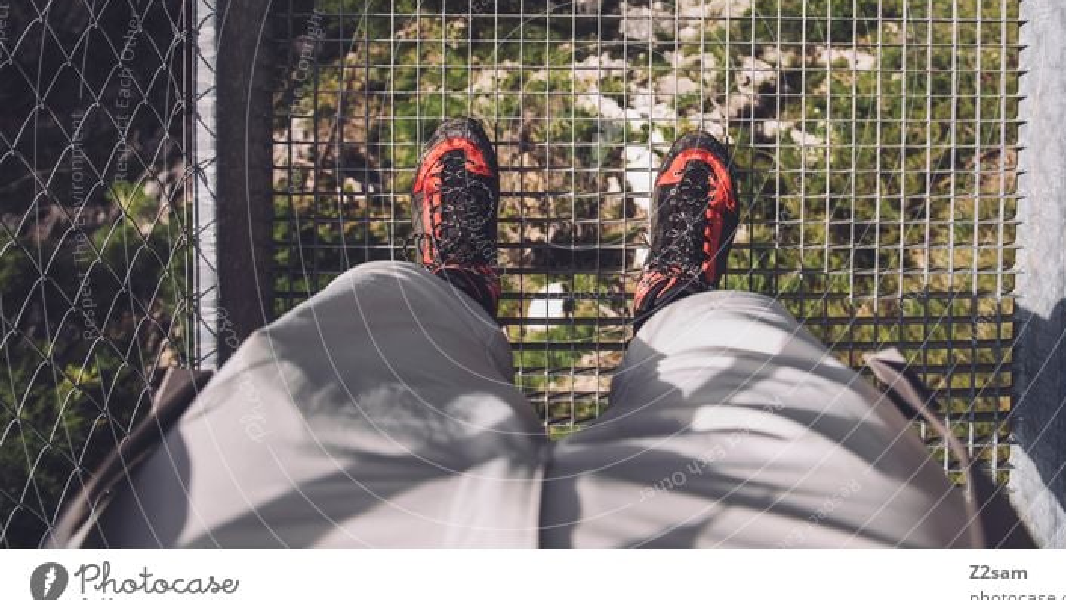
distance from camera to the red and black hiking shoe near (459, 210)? 38.8 in
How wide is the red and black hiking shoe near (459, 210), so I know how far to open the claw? 3.9 in
